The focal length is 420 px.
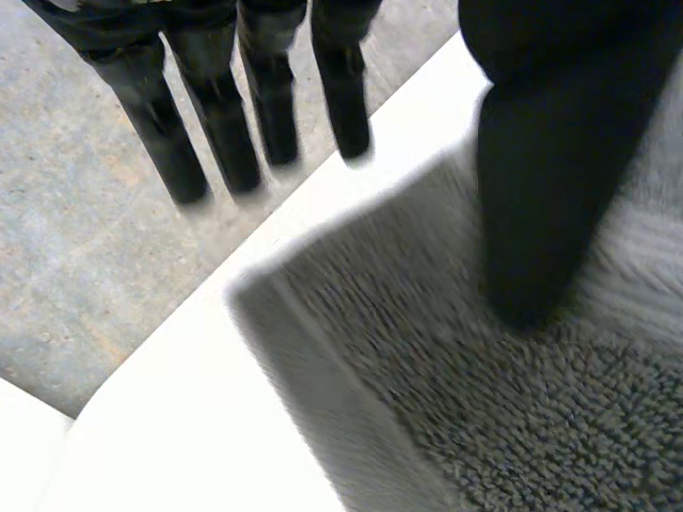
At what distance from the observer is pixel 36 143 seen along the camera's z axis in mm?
431

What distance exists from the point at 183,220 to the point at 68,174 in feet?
0.409

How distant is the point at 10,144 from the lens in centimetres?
42.3

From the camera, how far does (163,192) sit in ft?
1.598

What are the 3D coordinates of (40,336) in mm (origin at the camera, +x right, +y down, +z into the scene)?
(-341, 87, 467)

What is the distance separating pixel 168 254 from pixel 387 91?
35.2cm

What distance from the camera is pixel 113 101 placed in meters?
0.448

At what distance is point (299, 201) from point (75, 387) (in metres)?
0.345

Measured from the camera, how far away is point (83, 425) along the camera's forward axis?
43.6 cm

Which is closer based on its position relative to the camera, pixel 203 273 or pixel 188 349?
pixel 188 349

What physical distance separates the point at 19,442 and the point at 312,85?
0.496 metres

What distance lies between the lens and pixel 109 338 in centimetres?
49.4

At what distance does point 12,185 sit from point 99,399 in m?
0.246

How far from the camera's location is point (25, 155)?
1.408 ft

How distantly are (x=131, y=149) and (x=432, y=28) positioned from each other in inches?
16.45

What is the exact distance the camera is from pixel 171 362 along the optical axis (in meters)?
0.407

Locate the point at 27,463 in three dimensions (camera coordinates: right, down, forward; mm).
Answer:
(-298, 193, 393)

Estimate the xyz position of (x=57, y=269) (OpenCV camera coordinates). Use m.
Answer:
(-0.316, 0.011, 0.460)

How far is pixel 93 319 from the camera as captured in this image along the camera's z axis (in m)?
0.484

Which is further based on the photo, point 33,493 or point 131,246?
point 131,246
